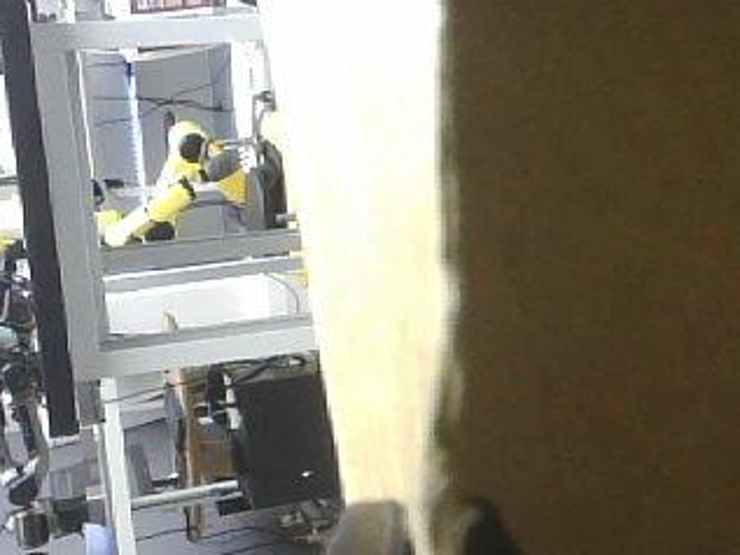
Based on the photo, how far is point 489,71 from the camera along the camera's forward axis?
4.26 inches

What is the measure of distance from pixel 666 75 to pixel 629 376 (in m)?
0.029

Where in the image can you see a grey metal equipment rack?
[178, 341]

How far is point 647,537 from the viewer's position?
4.41 inches

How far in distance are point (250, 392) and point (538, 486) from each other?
4.713 meters

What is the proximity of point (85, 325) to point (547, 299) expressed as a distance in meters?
2.004

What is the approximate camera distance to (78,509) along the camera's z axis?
3.308 m

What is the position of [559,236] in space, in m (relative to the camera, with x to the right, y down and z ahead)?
(0.018, -0.004, 0.109)

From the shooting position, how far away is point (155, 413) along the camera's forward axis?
16.453ft

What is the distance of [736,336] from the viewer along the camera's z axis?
11.2cm

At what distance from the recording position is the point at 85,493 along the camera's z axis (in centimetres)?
332.5

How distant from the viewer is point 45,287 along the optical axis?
2.013m

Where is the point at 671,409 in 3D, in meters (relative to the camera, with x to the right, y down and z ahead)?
(0.029, 0.013, 0.111)

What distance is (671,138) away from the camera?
11.0cm
